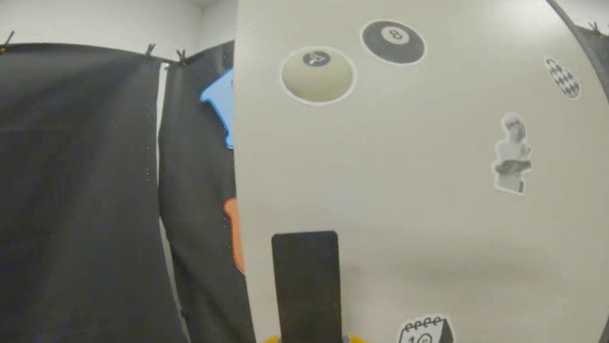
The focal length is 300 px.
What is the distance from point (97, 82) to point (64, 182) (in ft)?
1.723

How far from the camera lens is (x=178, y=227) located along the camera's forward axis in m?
1.143

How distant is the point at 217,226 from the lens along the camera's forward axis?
108.5cm

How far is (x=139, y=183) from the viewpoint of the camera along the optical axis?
1.128m

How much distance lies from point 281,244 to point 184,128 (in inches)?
47.61

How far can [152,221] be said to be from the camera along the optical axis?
112.7 cm

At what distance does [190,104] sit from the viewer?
3.958 ft

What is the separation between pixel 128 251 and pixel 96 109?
0.711 m

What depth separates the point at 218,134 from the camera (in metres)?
1.114

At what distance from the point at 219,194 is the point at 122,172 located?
44.8cm

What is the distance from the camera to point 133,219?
1.062 meters

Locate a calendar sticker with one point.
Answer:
(423, 339)

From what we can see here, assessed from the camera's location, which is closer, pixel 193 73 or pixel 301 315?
pixel 301 315

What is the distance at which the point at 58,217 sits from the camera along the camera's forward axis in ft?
2.656

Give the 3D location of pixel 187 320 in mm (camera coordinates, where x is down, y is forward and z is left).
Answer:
(735, 1087, 541)

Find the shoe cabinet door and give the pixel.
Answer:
(447, 197)

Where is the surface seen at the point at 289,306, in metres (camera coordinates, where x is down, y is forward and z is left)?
(0.069, 0.120, 0.007)

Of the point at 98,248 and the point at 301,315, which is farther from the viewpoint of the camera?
the point at 98,248
